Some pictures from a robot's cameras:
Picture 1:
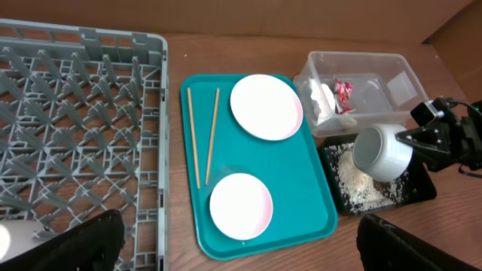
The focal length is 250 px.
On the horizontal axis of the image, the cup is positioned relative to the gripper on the right.
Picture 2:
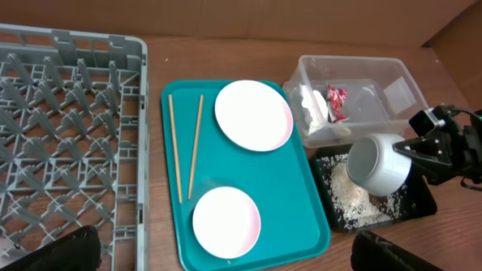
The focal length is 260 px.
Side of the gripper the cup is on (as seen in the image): right
